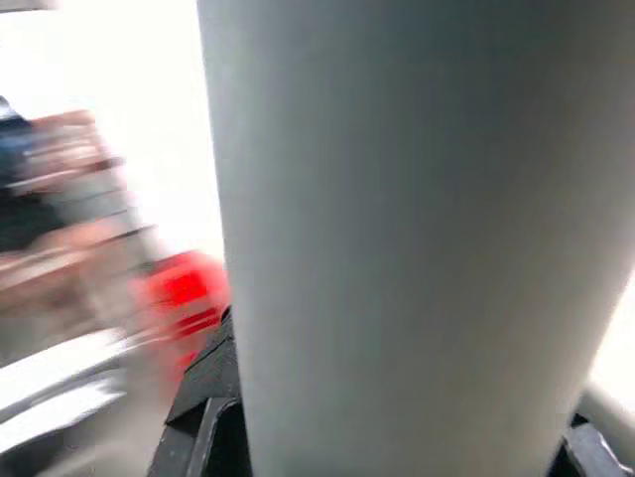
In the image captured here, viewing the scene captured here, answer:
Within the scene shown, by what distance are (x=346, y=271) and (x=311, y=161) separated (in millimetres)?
13

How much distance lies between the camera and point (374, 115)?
4.0 cm

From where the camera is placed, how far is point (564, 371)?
0.05m

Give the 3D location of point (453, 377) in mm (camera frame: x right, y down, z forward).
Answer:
(17, 17, 49)

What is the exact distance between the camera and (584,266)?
1.81 inches

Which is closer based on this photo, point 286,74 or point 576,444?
point 286,74

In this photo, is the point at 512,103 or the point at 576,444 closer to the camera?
the point at 512,103

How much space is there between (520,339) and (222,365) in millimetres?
47

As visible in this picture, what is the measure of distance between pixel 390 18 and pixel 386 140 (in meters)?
0.01

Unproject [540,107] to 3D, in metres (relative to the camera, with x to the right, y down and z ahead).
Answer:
(0.021, -0.012, 0.038)

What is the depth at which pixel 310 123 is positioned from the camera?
0.04 m

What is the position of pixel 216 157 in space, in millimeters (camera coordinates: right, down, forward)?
(-13, -10, 54)

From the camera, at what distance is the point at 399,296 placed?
4.5 centimetres

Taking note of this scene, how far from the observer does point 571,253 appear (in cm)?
4.5

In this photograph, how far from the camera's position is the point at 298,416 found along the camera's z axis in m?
0.06

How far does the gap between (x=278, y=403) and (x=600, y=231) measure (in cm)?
4.7

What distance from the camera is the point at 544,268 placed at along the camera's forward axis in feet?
0.15

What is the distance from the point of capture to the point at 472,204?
0.04m
